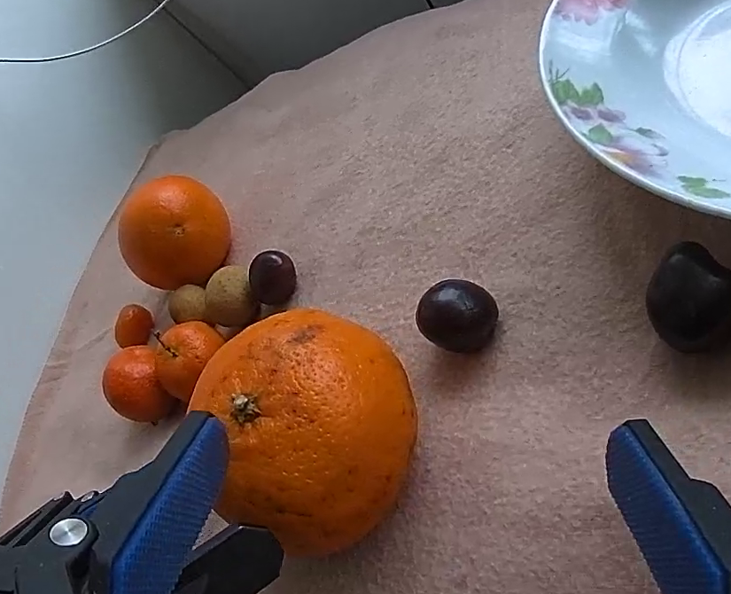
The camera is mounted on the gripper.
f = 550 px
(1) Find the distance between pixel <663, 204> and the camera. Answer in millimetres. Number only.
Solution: 150
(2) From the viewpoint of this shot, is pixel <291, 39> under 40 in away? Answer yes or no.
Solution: yes
